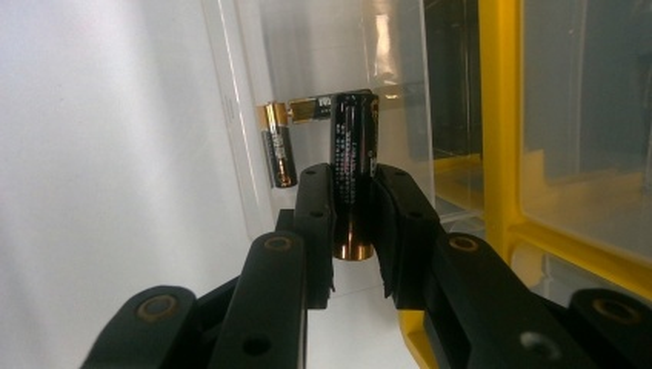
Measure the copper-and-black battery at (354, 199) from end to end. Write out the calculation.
Actual size: about 5.2 cm
Endpoints: (354, 93), (354, 259)
Size in pixels = 259 - 93 = 166 px
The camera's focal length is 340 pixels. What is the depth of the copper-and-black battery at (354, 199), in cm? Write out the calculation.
Depth = focal length * actual size / size in pixels = 340 * 5.2 / 166 = 10.7 cm
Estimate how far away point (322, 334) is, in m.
0.268
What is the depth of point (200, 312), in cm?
6.4
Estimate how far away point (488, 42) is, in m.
0.120
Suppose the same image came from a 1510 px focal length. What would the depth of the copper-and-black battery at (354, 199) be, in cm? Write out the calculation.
Depth = focal length * actual size / size in pixels = 1510 * 5.2 / 166 = 47.3 cm
